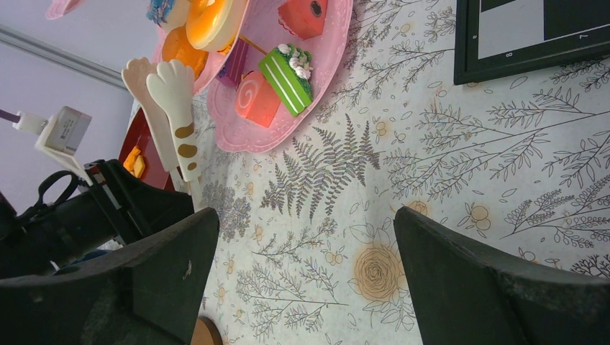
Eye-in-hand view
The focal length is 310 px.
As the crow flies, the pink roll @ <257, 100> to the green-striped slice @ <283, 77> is 4.3 cm.
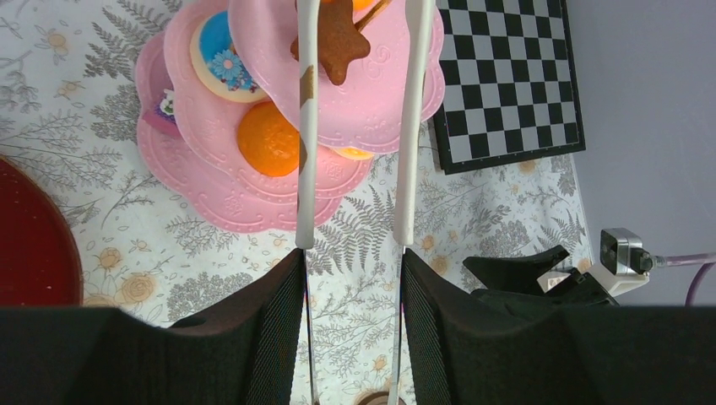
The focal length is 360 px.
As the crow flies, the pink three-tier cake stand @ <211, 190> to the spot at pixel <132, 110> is 10.8 cm.
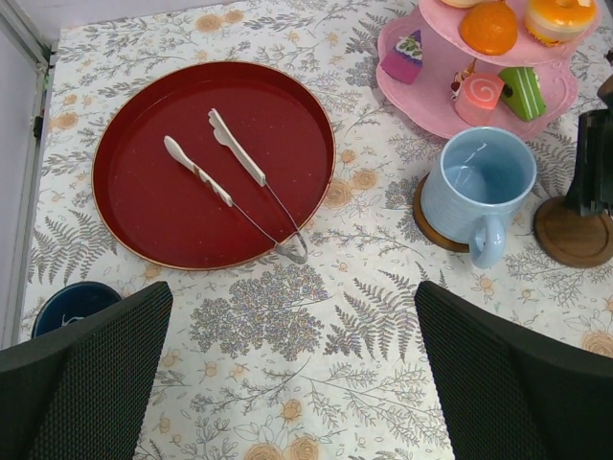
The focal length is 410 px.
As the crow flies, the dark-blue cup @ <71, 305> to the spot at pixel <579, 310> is 51.9 cm.
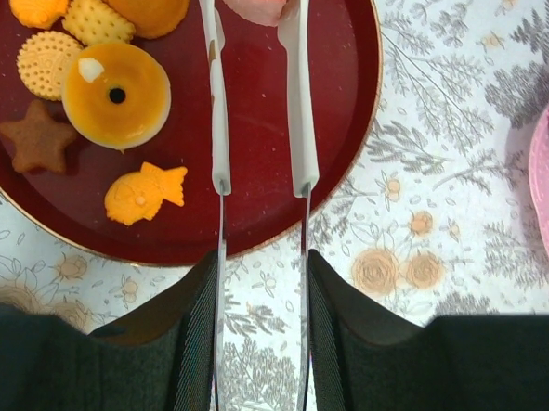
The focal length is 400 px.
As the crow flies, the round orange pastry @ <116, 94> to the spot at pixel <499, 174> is 30.8 cm.
